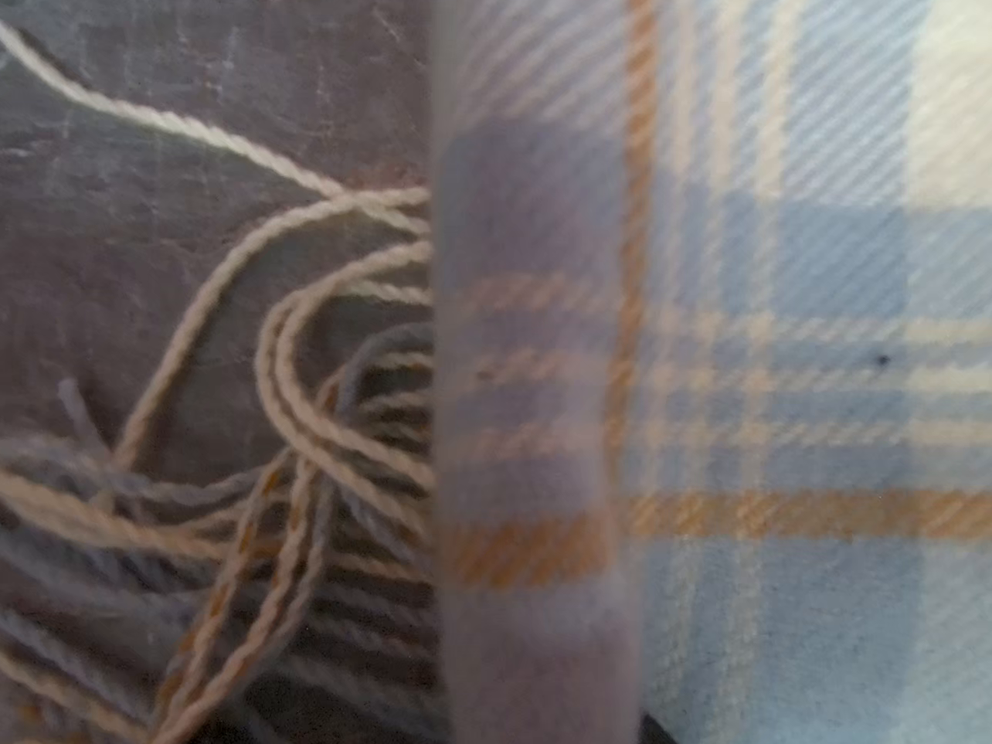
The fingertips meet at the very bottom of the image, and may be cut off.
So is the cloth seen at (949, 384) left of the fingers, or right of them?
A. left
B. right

B

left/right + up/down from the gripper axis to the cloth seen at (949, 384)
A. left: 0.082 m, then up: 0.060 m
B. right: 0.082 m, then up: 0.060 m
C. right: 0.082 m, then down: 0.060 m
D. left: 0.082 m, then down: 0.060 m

B

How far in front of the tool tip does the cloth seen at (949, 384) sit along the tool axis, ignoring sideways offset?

0.015 m

